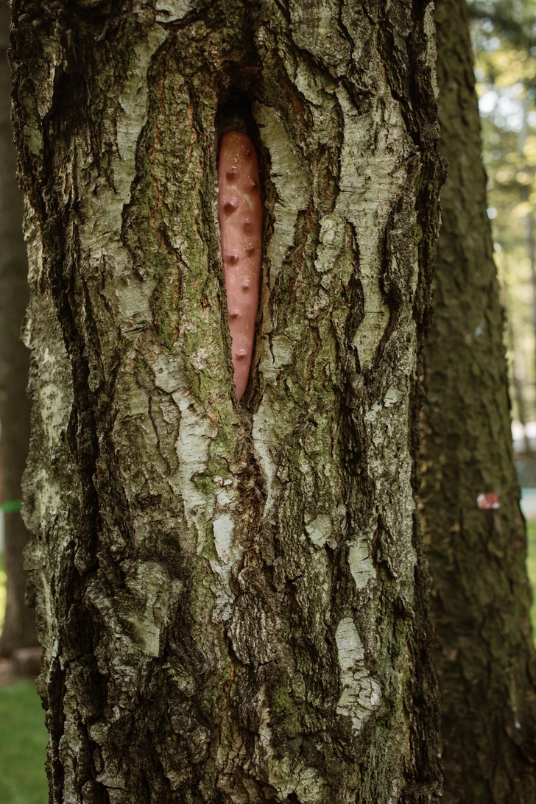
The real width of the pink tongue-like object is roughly 27 millimeters.
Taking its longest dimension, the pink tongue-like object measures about 195 millimeters.
